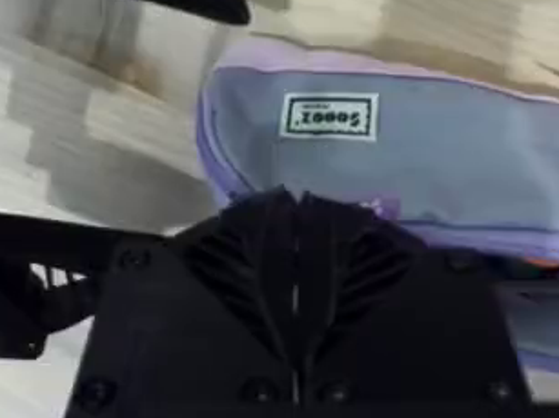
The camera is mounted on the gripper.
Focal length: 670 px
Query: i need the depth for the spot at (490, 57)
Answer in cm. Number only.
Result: 30.3
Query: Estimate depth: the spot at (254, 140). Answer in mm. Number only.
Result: 271
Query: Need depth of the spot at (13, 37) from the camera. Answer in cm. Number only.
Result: 33.3
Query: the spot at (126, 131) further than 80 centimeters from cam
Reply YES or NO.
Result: NO
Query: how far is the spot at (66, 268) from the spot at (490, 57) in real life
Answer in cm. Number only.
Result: 20.6
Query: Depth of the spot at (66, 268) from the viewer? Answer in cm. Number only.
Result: 24.9
